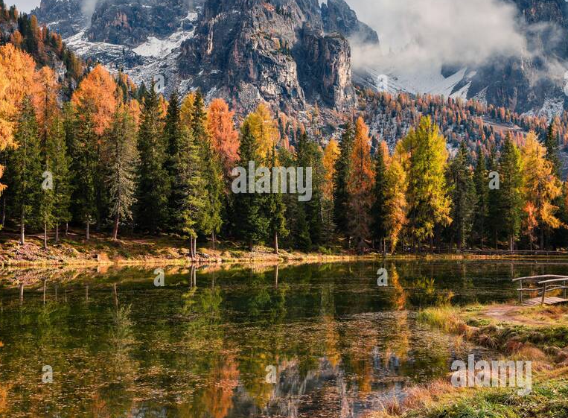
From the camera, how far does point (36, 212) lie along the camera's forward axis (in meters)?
55.7

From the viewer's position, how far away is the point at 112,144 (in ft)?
213

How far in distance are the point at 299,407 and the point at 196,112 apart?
66.0 m

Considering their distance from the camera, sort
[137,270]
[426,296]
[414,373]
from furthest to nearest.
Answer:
[137,270], [426,296], [414,373]

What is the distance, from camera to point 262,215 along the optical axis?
7194 centimetres

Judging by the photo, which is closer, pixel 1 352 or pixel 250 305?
pixel 1 352

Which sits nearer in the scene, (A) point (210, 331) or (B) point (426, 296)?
(A) point (210, 331)

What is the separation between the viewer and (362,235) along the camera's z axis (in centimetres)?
7982

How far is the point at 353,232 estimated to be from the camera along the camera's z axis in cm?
7986

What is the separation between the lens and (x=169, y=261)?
6258 cm

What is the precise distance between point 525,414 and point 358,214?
7079 cm

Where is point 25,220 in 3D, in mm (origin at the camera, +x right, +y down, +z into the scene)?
(-27618, 1206, 55878)

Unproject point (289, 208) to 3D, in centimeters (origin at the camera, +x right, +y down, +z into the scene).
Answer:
(71, -8, 7736)

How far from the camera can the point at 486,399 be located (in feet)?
34.5

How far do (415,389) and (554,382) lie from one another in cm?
339

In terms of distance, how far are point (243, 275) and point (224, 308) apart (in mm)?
21117

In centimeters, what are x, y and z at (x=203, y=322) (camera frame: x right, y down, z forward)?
(-377, 529, 2457)

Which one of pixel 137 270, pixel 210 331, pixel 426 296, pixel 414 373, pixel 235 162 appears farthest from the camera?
pixel 235 162

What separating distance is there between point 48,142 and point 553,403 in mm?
60522

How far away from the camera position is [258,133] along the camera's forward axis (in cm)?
7690

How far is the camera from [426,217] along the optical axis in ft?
259

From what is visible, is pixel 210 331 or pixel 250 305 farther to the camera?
pixel 250 305

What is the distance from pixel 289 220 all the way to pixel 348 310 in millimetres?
49478
